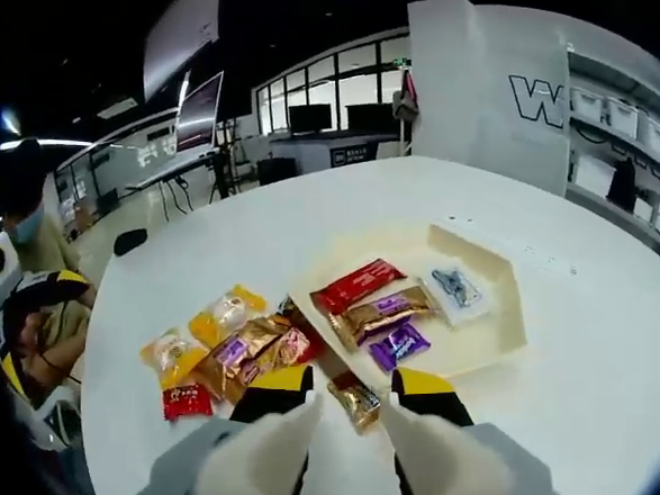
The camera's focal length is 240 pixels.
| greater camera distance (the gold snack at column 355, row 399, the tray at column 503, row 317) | The tray |
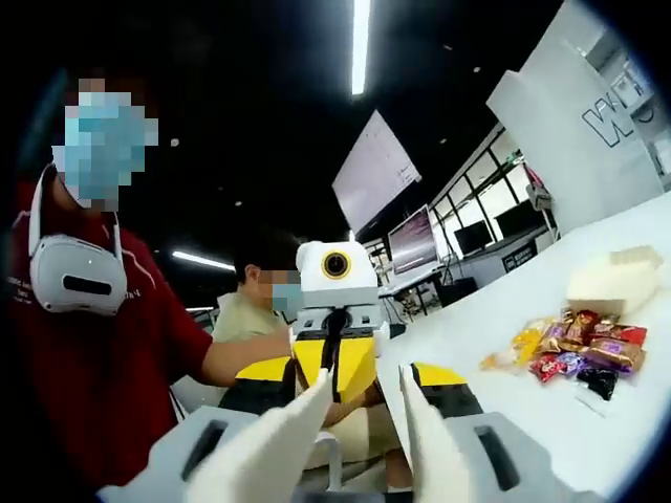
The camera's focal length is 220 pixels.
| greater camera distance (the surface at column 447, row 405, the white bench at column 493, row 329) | The white bench at column 493, row 329 |
